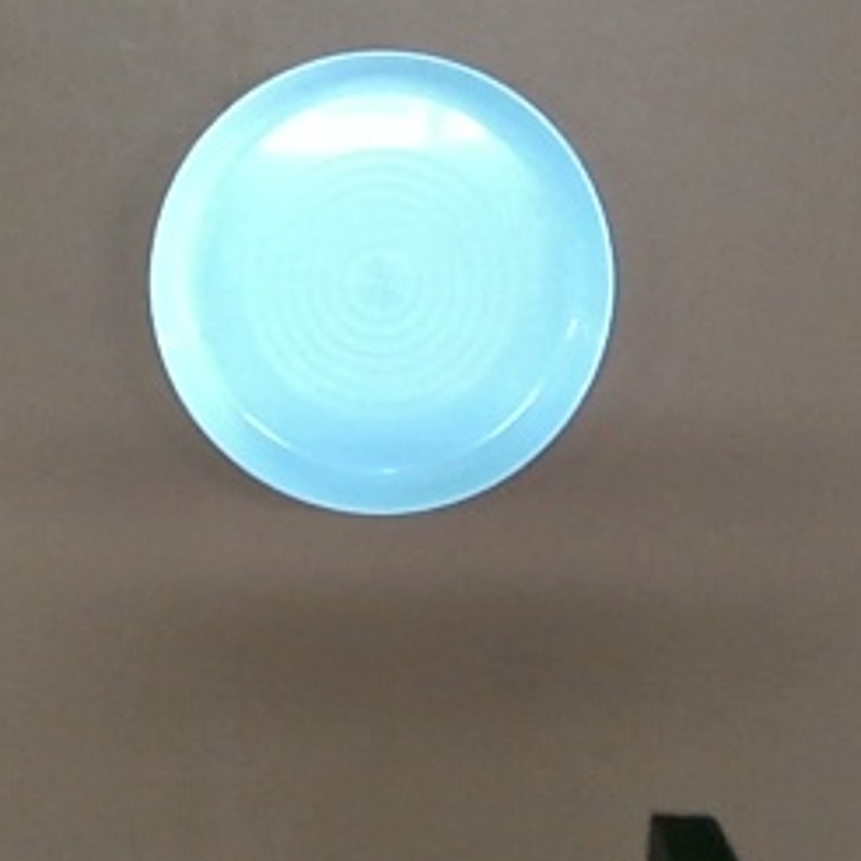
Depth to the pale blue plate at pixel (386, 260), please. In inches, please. ~21.8 in.
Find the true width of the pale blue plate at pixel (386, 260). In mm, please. ~185 mm.
